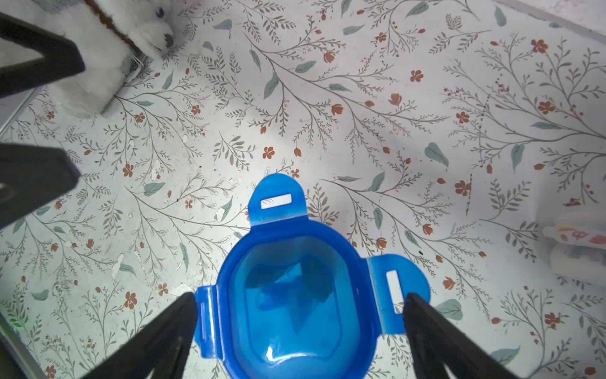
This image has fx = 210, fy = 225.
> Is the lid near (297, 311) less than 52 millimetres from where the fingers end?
Yes
